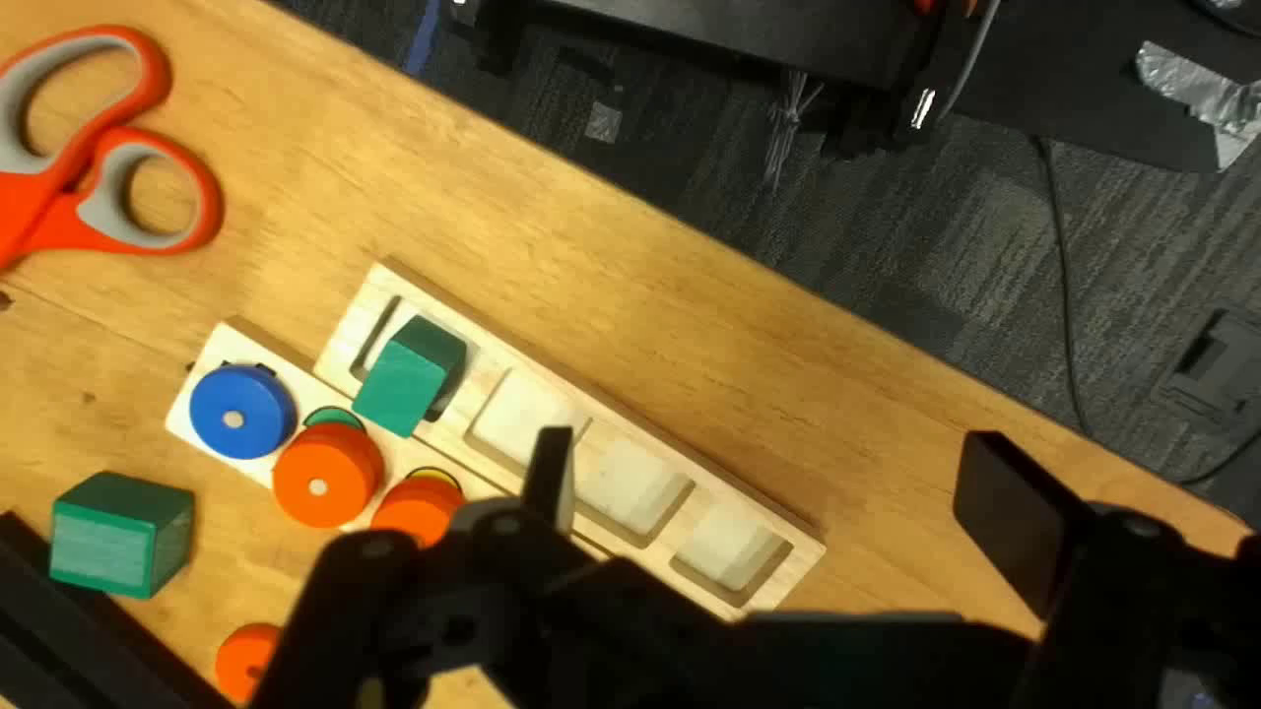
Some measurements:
If this photo were rotated 180 degrees, would the green block at x=120, y=515 end up right of centre?
Yes.
If you had to point to where the round orange block at x=330, y=466 isn't, would you point left or right of centre?
Right.
If arms enter from the left and right edges of the photo and the nearer arm always does the grasp, should the left arm take the round orange block at x=330, y=466?
Yes.
Which border of the frame, left or right, lies nearest the green block at x=120, y=515?
Left.
